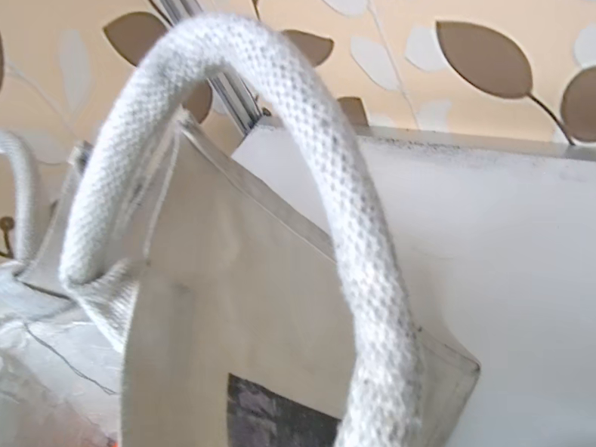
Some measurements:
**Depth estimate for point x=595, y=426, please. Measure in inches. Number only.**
13.1

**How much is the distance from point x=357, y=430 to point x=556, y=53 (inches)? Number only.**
19.7

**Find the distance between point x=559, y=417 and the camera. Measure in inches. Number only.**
13.8

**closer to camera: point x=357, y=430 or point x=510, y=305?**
point x=357, y=430

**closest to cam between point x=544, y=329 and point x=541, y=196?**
point x=544, y=329

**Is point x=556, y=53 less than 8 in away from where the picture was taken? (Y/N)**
N

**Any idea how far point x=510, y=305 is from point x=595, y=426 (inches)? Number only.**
4.8

